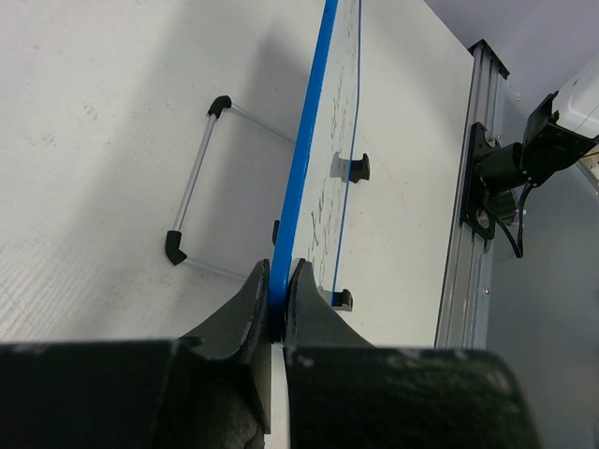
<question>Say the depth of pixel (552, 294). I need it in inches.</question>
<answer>I'd estimate 24.1in.</answer>
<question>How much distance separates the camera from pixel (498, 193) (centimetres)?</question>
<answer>The camera is 55.1cm from pixel (498, 193).</answer>
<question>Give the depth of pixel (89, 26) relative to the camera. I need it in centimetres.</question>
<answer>Depth: 28.0cm.</answer>
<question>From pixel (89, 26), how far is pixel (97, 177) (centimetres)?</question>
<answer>About 12.4cm.</answer>
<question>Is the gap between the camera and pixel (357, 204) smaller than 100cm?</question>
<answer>yes</answer>
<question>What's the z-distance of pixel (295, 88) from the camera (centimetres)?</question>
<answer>Around 38.8cm.</answer>
